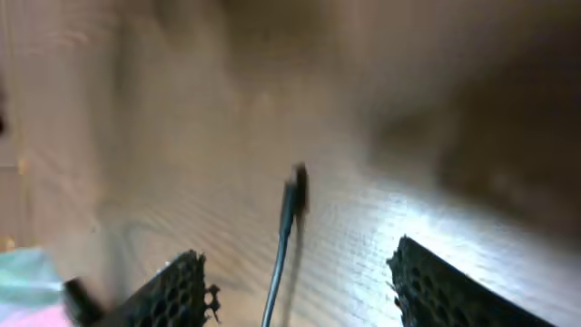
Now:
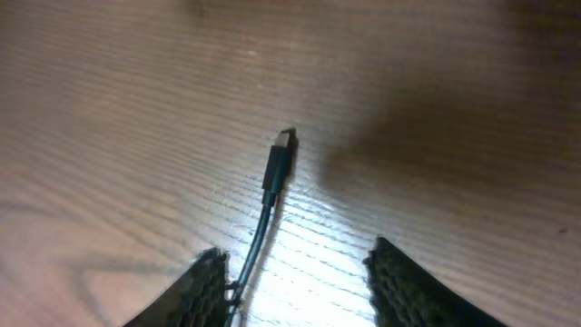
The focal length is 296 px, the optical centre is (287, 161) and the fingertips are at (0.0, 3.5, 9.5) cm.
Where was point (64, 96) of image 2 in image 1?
[158, 144]
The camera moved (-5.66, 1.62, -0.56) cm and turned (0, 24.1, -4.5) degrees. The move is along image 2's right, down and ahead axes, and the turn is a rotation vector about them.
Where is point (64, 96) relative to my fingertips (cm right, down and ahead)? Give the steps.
Same point in image 1: (158, 144)
Lens distortion: small
Without the rotation = (158, 144) rotated by (0, -24.1, 4.5) degrees = (-35, 118)
Disparity in x = -35 − 64 = -99 px
Pixels from centre = -35 − 287 = -322 px
Depth = (focal length × move right − pixels from centre × move ahead) / disparity = (296 × (-5.66) − (-322) × (-0.56)) / (-99) = (-1675.36 − 180.32) / (-99) = -1855.68 / (-99) = 18.7 cm
Right of the camera ≈ -14.3 cm
Down from the camera ≈ -4.2 cm
From the fingertips = (right, down, depth) − fingertips = (-14.3, -4.2, 18.7) − (0.0, 3.5, 9.5) = (-14.3, -7.7, 9.2) cm
Between the fingers? no
